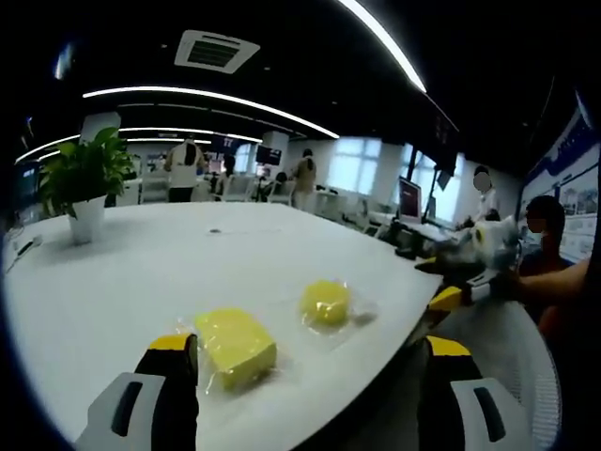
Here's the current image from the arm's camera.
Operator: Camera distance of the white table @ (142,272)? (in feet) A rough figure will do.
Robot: 1 foot
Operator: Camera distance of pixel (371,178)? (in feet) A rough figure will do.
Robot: 16 feet
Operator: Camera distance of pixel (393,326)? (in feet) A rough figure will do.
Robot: 1 foot
